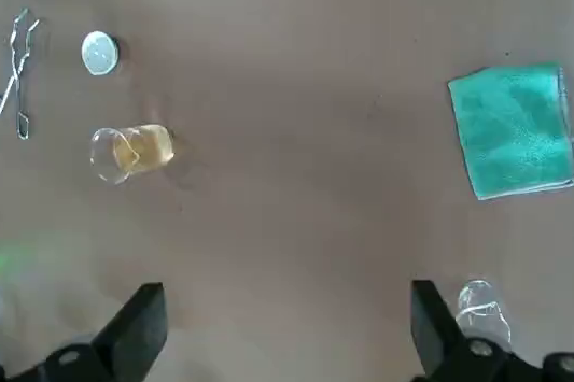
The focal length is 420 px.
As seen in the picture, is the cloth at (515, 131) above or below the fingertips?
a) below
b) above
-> b
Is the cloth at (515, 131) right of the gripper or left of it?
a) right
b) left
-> a
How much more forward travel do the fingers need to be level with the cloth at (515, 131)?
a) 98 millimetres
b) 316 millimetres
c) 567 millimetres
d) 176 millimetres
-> b
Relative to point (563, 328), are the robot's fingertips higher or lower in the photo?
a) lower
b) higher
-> b
